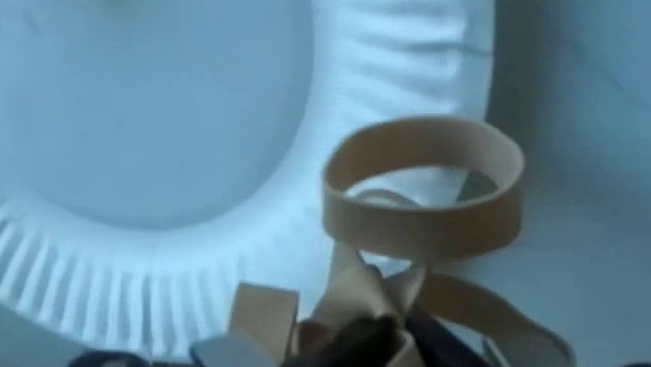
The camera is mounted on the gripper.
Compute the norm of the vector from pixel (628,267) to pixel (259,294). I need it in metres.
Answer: 0.088m
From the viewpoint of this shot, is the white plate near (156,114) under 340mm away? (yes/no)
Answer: Yes
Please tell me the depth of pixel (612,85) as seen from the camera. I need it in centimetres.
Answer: 16.4cm
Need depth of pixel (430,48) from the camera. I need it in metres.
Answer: 0.170m
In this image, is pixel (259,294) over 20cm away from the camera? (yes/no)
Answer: No
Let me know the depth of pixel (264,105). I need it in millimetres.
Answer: 201mm
